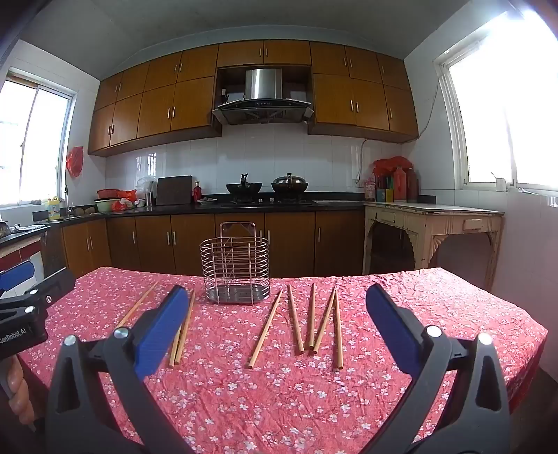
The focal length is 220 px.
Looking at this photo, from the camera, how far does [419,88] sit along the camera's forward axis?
144.8cm

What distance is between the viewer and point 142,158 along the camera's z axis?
77.92 inches

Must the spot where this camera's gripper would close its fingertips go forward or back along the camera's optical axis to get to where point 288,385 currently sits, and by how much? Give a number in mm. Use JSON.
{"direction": "forward", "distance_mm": 87}

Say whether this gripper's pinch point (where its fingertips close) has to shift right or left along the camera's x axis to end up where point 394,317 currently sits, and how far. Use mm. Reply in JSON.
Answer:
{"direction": "right", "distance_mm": 49}

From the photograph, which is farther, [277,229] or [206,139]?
[206,139]

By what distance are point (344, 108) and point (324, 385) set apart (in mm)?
1946

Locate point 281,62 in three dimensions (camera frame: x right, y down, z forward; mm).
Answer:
(32, -1506, 1532)

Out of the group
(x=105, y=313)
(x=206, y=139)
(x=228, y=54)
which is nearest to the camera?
(x=105, y=313)

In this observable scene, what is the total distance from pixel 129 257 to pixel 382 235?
2150 mm

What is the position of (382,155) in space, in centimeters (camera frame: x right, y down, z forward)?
(113.3, -78.3, 203.4)

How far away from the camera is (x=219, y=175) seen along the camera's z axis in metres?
2.03

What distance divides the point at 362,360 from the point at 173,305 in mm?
280

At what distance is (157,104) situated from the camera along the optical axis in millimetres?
1553

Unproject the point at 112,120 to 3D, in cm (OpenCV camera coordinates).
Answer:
(-175.2, -113.9, 154.4)

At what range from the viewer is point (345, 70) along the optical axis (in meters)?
1.55

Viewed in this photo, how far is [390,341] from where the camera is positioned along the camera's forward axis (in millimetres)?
75

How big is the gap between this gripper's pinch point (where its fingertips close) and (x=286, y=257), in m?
1.49

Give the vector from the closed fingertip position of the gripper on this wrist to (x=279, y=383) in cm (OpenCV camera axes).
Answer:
(0.1, 15.9, 8.9)

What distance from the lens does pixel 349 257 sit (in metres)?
1.62

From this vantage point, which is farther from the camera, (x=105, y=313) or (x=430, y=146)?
(x=430, y=146)

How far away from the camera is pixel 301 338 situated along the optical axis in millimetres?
309

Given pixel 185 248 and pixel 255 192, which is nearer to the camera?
pixel 185 248

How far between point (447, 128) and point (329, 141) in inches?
46.94

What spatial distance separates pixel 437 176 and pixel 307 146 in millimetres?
1295

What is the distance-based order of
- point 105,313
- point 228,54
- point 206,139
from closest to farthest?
point 105,313 < point 228,54 < point 206,139

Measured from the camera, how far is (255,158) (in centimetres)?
201.7

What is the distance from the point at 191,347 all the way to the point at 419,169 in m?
2.28
